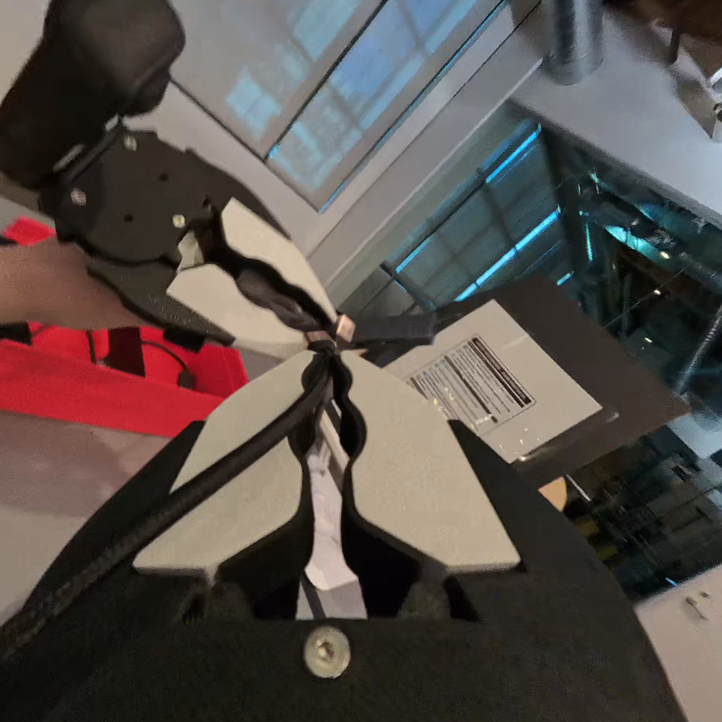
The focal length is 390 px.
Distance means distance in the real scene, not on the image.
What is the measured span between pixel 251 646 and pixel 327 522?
2.025 ft

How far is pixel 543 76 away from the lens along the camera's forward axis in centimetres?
318.2

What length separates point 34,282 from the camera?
8.06 inches

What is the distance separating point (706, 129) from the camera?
8.348 feet

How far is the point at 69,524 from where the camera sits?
0.341 m

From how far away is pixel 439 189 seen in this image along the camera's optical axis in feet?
12.089

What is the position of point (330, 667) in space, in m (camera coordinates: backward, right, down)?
(-0.051, -0.004, 0.041)

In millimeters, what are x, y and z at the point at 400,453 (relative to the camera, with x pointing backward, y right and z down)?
(-86, 8, 21)

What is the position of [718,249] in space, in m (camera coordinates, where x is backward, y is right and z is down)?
(-3.278, 2.700, -0.828)

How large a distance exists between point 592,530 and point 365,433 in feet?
16.423

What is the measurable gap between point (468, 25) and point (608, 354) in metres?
3.610

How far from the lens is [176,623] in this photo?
5.3 centimetres

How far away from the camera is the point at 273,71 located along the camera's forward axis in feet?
8.807

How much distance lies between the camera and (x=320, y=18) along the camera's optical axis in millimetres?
2614

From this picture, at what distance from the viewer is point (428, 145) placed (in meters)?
3.431
